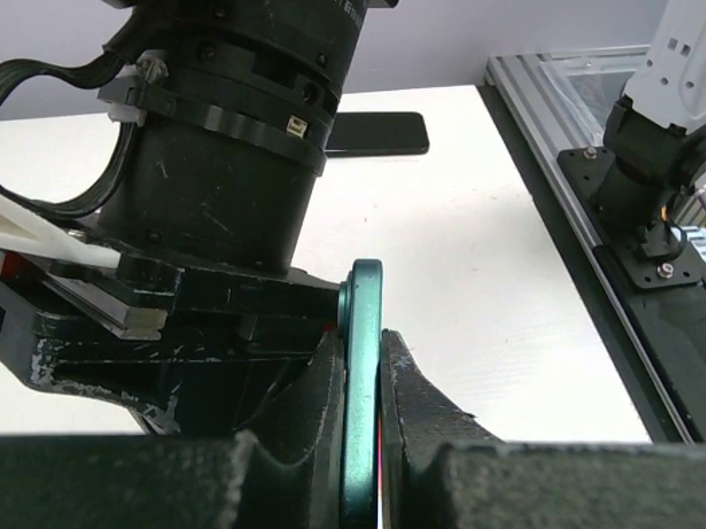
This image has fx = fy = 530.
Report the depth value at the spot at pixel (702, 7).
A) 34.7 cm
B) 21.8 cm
A
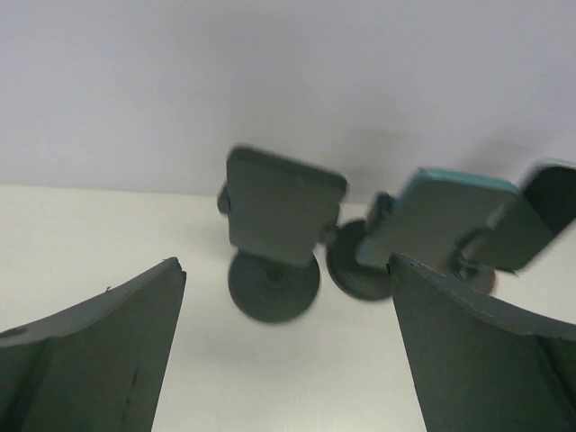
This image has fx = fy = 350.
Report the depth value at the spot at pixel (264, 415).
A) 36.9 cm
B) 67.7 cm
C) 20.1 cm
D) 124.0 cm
A
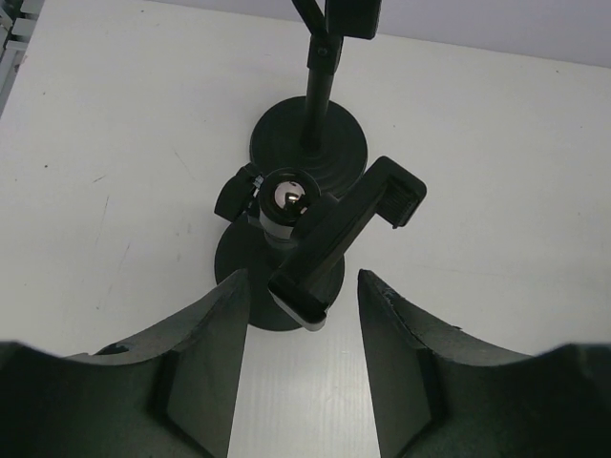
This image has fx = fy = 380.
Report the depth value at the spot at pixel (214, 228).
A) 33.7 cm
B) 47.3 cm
A
